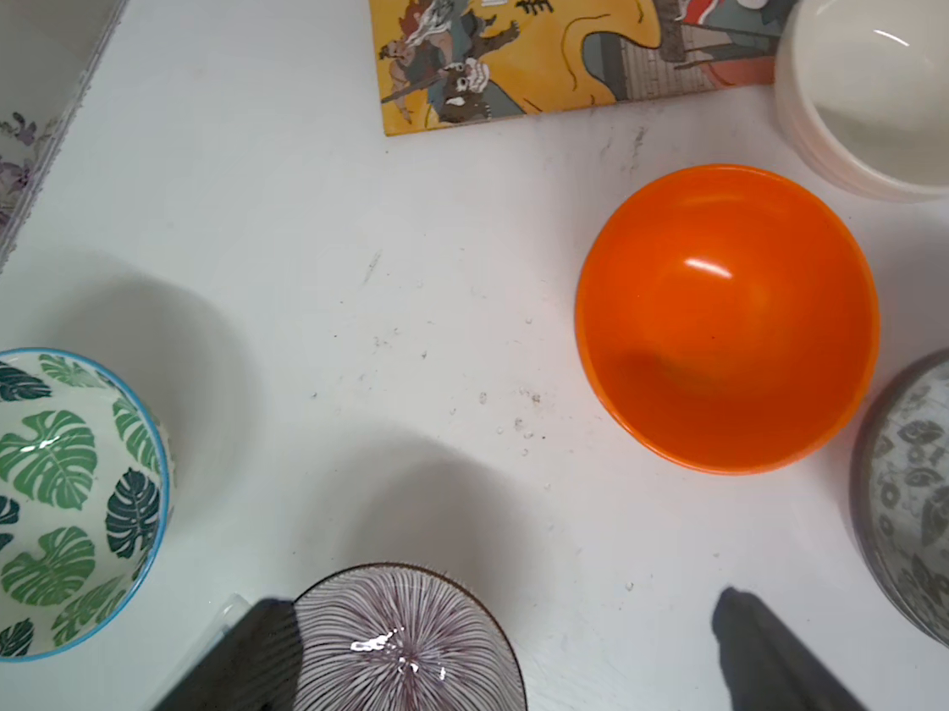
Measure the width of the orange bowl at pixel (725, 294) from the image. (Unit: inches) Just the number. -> 4.5
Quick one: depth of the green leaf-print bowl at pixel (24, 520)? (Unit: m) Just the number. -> 0.279
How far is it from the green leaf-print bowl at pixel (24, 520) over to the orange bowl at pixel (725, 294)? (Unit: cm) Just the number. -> 35.5
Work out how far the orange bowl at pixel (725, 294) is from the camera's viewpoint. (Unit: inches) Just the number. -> 10.6
